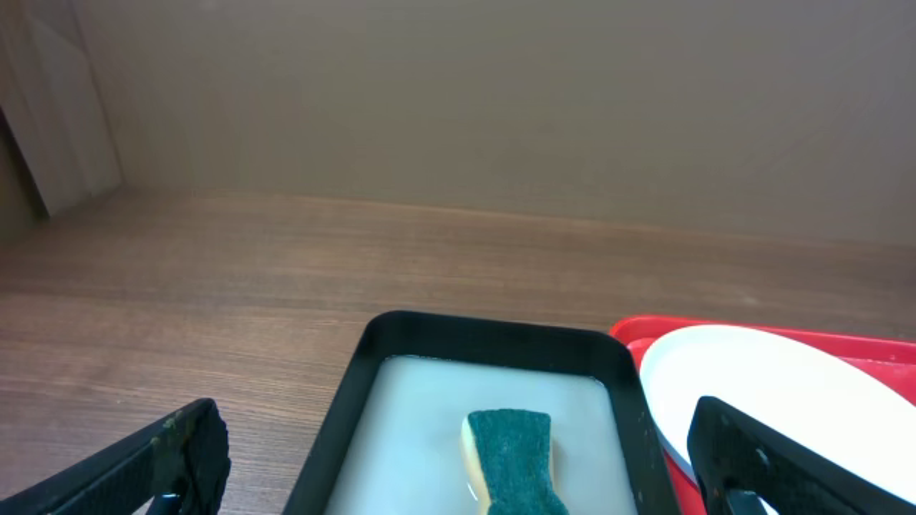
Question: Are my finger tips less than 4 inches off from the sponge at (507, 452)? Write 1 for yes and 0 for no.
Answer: 0

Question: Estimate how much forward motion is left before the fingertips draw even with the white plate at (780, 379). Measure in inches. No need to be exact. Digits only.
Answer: 8

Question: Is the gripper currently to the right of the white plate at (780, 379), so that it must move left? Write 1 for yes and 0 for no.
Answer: 0

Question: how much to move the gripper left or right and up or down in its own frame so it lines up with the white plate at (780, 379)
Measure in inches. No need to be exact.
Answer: right by 10, then down by 6

